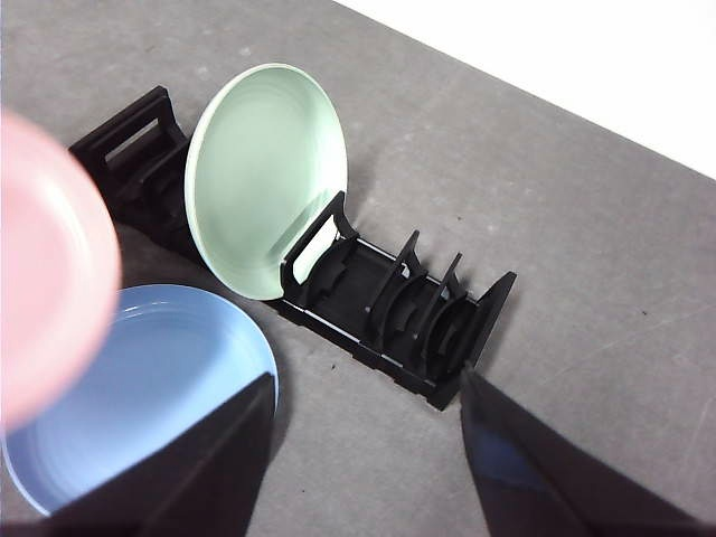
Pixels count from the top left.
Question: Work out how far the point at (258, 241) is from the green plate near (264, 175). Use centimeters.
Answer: About 6.0 cm.

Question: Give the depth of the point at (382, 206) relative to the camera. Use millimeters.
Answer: The depth is 580 mm.

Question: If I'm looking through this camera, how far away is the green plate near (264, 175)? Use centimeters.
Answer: It's about 45.2 cm away.

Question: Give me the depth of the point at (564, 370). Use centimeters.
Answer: Close to 49.6 cm.

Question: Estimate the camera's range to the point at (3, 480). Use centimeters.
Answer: 36.8 cm from the camera.

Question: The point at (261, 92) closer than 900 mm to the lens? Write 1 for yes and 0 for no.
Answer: 1

